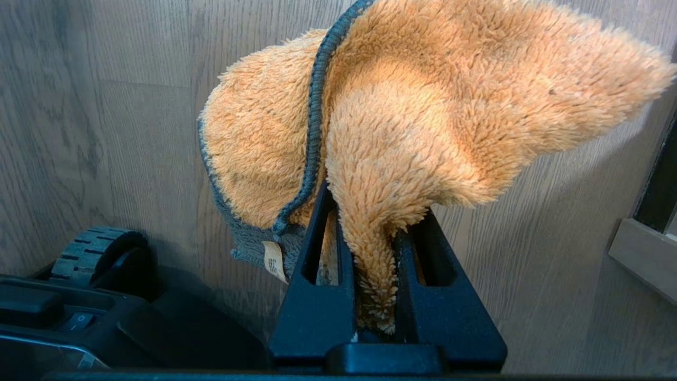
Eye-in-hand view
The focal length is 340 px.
1. Tell me if the spot at (x=241, y=274) is nearer to the camera than 30 centimeters.
no
2. State how much farther from the camera the spot at (x=210, y=240) is than the spot at (x=106, y=239). Roughly is fine.
approx. 7 centimeters
3. I need the actual distance from the spot at (x=210, y=240) to the spot at (x=106, y=239), not the on-screen one. Roughly is fine.
approx. 13 centimeters
4. Quick one: depth of the spot at (x=151, y=105)? Roughly is fine.
approx. 46 centimeters
5. Along the viewing direction, how far away is the spot at (x=662, y=282)? Roughly is fine.
approx. 42 centimeters
6. Along the viewing direction, how far away is the spot at (x=506, y=263)? Roughly is fine.
approx. 49 centimeters
7. camera to the spot at (x=219, y=316) distance pls
Roughly is fine.
approx. 53 centimeters
8. distance the spot at (x=219, y=316) and the spot at (x=662, y=282)
Roughly is fine.
approx. 60 centimeters
